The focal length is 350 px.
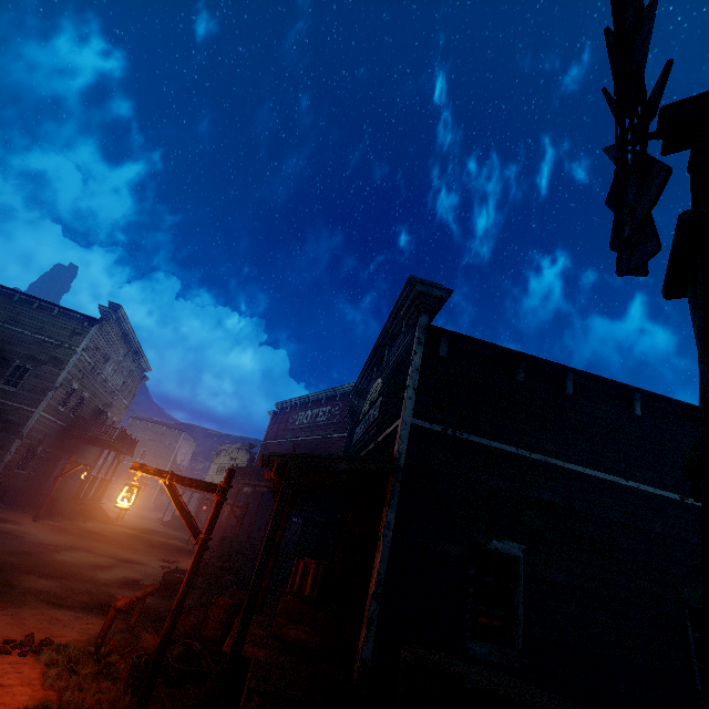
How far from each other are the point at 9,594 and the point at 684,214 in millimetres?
13103

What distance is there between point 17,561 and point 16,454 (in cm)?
1217

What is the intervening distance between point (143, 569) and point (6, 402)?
13.8 meters

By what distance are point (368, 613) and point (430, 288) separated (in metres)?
6.19

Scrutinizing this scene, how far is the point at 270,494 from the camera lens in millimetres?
28234

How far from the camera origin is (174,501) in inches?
239

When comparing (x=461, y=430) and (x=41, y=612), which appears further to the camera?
(x=41, y=612)

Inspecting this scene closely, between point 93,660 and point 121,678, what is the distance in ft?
2.25

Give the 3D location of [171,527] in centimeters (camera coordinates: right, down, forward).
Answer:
(-1649, 1560, 3189)

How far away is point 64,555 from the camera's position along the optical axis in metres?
12.6

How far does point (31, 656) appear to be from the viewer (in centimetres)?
570

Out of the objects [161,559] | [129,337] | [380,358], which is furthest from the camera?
[129,337]

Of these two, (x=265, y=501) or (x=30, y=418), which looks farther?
(x=265, y=501)

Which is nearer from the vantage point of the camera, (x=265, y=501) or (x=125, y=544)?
(x=125, y=544)

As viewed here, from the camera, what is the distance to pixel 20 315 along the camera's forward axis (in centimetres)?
2125

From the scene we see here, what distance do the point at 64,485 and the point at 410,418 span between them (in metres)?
31.4

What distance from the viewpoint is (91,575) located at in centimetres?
1101

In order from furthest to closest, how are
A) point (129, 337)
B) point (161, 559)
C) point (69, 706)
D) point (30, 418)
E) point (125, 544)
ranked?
1. point (129, 337)
2. point (30, 418)
3. point (125, 544)
4. point (161, 559)
5. point (69, 706)

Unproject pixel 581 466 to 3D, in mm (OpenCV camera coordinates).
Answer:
(4548, 2257, 7117)

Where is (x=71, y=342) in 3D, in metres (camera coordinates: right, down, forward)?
(-17.28, -0.71, 21.64)

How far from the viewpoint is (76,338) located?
859 inches

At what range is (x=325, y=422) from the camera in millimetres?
27125

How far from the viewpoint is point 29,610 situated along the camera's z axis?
7.30 m
